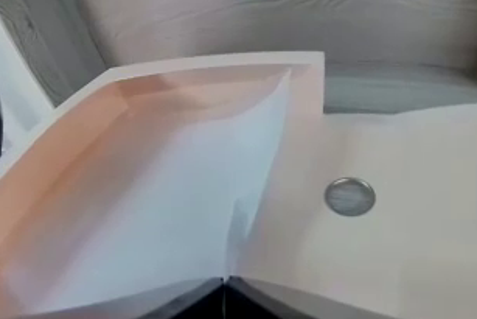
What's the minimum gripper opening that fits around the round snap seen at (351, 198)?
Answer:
3.0 centimeters
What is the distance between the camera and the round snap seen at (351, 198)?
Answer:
12.7 centimeters
